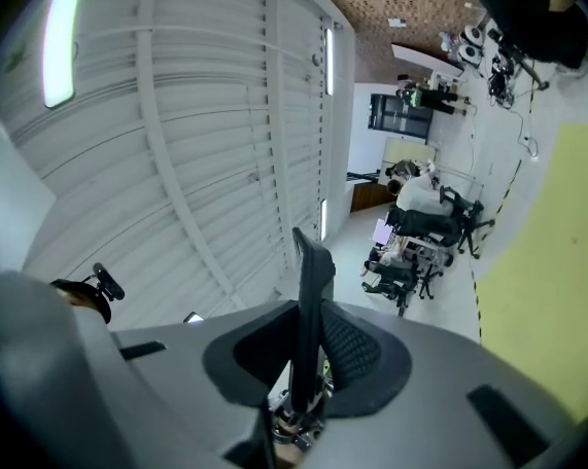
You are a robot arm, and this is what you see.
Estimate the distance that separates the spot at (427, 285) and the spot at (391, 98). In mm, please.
8574 mm
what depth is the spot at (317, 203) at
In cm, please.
412.4 cm
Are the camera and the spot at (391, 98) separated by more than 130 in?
Yes
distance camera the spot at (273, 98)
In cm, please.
165.8 cm
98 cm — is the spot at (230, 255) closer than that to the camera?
No
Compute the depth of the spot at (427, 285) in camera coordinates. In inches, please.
77.1 in
